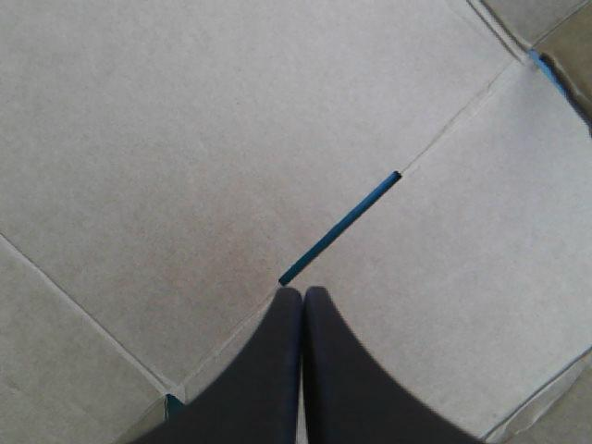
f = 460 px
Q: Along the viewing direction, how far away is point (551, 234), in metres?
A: Around 0.170 m.
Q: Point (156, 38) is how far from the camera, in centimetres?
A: Around 15.5 cm.
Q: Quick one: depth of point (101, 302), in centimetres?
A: Around 17.1 cm.
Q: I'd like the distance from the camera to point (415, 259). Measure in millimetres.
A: Around 170 mm.
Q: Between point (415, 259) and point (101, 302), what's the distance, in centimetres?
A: Around 11.8 cm.
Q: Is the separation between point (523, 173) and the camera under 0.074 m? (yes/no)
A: No.
